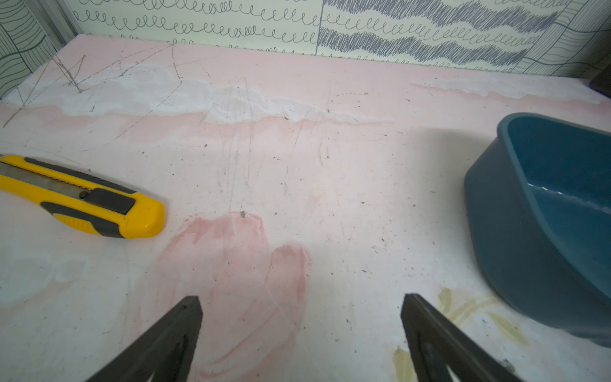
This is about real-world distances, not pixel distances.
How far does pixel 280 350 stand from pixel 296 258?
5.5 cm

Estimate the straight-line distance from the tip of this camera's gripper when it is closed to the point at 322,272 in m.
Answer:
0.07

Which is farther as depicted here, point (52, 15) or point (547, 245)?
point (52, 15)

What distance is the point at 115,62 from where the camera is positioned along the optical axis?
30.1 cm

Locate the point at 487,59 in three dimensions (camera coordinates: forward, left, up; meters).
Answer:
(0.402, -0.349, 0.225)

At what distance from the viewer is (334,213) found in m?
0.19

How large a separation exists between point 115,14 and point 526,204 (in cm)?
51.2

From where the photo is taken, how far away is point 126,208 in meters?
0.15

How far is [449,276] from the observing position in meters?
0.17

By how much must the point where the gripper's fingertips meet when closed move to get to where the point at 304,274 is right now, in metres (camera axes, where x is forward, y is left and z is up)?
(0.064, -0.001, -0.011)

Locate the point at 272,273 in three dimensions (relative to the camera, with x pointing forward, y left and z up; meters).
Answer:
(0.157, 0.022, -0.060)

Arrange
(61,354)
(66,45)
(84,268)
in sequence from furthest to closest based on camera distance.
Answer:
(66,45), (84,268), (61,354)

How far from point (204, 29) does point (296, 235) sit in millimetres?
341

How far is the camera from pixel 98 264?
0.483 ft

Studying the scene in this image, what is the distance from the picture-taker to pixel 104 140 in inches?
8.33

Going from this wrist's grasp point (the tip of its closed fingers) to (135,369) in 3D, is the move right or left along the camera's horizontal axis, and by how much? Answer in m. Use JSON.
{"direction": "left", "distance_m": 0.047}

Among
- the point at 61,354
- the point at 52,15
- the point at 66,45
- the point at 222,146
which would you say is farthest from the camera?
the point at 66,45

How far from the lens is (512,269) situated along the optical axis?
146 millimetres

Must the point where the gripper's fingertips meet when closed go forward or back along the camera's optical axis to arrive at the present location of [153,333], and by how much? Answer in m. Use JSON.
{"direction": "back", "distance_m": 0.023}

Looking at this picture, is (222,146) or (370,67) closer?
(222,146)

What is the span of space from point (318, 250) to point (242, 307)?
66mm

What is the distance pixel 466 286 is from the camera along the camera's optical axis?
165mm

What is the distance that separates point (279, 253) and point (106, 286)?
115 millimetres

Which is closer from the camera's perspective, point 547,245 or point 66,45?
point 547,245

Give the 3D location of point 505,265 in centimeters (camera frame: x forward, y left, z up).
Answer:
(15.0, -14.3, -5.2)

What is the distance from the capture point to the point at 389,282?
16.2cm

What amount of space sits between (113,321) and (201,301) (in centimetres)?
5.1
